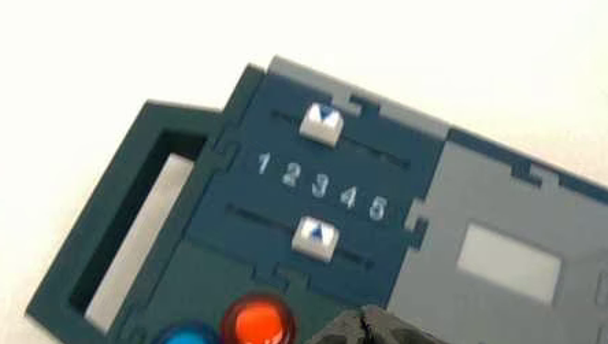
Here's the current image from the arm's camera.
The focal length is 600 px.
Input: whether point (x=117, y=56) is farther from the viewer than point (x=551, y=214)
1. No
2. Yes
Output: 2
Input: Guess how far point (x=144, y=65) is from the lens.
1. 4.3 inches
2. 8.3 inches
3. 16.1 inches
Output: 3
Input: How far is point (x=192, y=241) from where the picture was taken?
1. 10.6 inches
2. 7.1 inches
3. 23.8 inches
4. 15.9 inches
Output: 1
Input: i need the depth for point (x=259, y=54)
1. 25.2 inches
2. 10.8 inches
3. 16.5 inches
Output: 3
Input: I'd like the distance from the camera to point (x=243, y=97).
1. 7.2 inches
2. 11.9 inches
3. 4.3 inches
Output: 2
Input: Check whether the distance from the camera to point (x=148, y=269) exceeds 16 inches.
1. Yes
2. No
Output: 2
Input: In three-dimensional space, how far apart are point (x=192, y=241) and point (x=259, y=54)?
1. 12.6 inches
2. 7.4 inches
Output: 2
